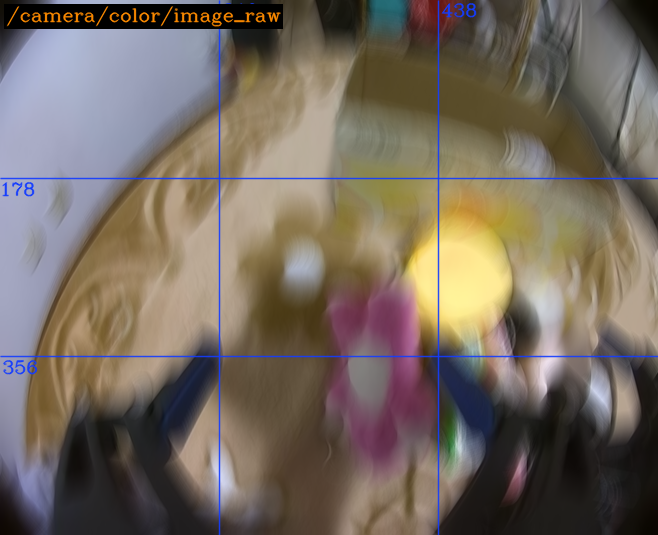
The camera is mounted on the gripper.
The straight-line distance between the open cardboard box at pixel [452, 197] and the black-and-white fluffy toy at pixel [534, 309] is 11 centimeters.
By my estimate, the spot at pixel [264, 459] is 14 centimeters from the camera.
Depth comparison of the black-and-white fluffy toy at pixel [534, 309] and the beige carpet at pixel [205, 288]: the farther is the beige carpet.
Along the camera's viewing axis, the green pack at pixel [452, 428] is 10 centimeters out.
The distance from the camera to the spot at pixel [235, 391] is 16 centimeters.
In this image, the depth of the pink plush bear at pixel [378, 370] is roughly 12 centimeters.
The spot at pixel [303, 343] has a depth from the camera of 17 centimeters.
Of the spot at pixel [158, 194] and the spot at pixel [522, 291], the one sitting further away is the spot at pixel [158, 194].
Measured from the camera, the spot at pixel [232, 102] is 33 centimeters away.
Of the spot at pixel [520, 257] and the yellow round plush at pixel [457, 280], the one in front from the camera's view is the yellow round plush at pixel [457, 280].
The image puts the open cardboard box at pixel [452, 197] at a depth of 15 centimeters.
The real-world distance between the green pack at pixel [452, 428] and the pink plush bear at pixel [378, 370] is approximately 6 centimeters.
